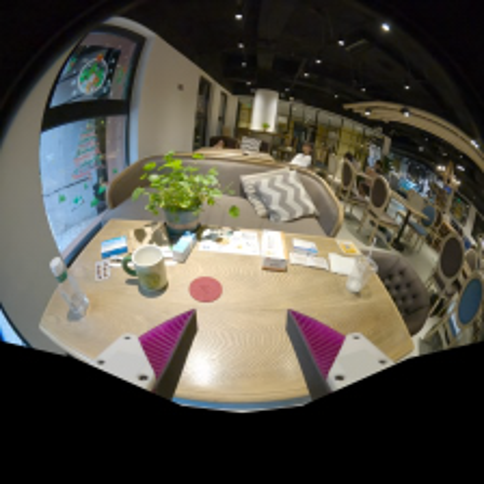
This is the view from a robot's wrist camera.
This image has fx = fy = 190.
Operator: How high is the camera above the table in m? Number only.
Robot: 0.388
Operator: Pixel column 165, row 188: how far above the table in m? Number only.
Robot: 0.191
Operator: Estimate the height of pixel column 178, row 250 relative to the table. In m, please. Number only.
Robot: 0.040
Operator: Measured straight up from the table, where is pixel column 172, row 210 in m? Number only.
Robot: 0.118
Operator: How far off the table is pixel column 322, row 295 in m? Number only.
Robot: 0.000
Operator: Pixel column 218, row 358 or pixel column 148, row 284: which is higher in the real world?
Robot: pixel column 148, row 284
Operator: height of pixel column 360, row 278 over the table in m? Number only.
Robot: 0.057
